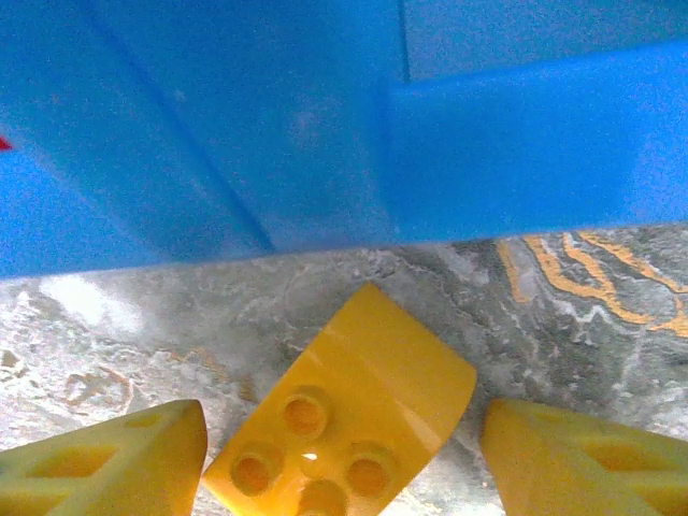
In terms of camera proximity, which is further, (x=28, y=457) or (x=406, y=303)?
(x=406, y=303)

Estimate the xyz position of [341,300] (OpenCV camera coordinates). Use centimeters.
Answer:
(-0.1, 1.0, 9.9)

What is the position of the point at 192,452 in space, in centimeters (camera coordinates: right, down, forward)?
(-3.0, 3.8, 8.3)

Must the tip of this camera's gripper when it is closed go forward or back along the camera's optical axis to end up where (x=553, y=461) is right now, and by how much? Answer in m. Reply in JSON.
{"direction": "back", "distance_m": 0.029}

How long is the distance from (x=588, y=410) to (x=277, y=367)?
71 millimetres

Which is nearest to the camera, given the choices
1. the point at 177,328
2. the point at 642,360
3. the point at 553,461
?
the point at 553,461

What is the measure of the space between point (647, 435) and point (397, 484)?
4.4 cm

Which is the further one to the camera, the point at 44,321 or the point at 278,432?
the point at 44,321

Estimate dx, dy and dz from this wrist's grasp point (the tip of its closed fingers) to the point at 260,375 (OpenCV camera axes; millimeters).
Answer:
(-22, -6, 11)

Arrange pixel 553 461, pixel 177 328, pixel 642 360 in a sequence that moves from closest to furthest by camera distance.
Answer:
pixel 553 461, pixel 642 360, pixel 177 328

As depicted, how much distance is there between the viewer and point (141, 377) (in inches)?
4.39

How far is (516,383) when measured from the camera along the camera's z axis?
0.303 ft

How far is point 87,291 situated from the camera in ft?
0.37

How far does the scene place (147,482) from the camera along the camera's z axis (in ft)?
0.21

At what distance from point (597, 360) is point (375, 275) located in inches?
1.99

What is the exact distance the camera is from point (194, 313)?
0.11 metres

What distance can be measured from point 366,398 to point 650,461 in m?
0.05

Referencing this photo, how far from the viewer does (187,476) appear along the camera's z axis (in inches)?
3.17

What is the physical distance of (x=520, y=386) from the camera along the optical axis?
0.302ft

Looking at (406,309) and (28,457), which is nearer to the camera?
(28,457)

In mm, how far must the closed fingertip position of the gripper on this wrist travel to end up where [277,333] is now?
26

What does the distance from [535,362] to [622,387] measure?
0.02 metres

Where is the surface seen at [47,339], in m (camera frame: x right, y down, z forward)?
(-0.084, 0.023, 0.117)

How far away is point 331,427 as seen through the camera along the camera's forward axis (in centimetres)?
8.0

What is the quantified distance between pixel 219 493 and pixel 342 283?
2.03 inches

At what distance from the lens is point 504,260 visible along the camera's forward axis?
0.09 m

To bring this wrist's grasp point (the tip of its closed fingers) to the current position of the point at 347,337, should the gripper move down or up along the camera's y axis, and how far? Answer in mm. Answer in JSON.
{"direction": "up", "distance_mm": 20}
